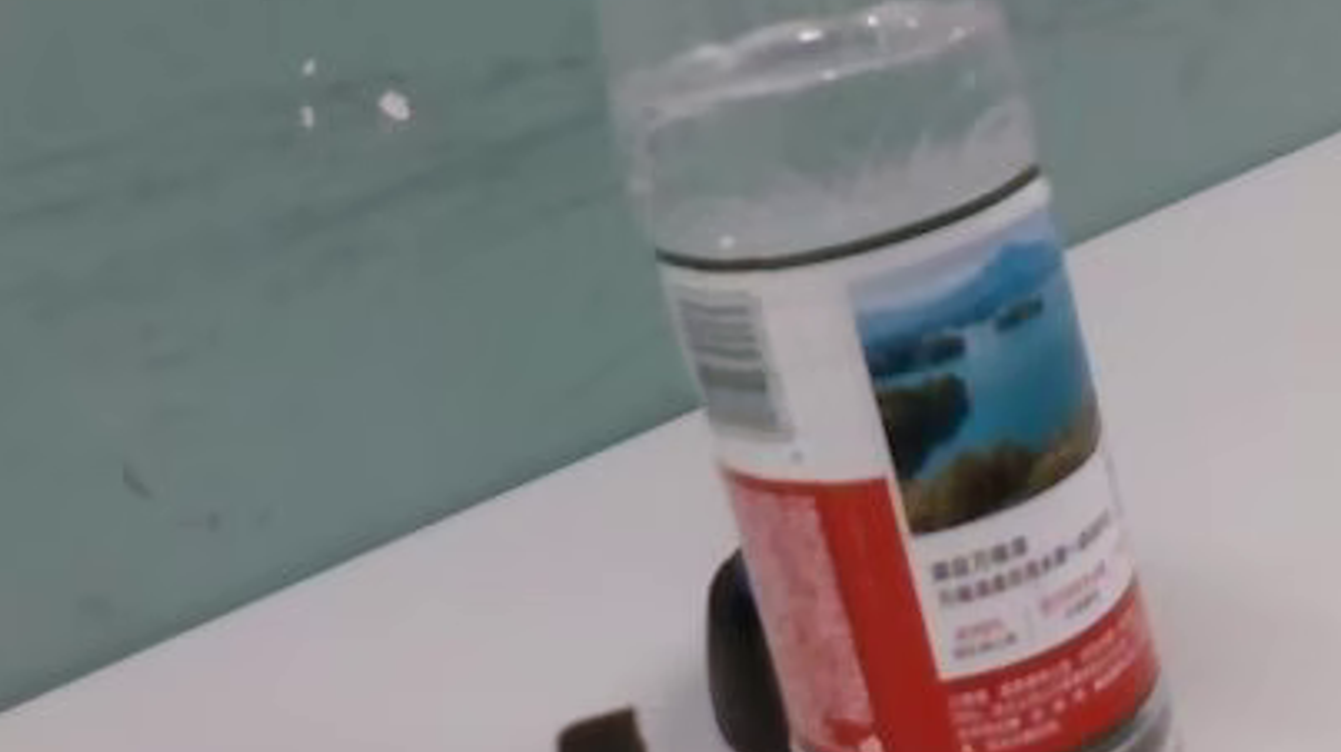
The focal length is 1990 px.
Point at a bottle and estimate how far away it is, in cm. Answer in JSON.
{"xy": [840, 201], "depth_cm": 29.0}
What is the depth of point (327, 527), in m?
0.588
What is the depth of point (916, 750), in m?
0.315
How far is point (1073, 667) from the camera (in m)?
0.309
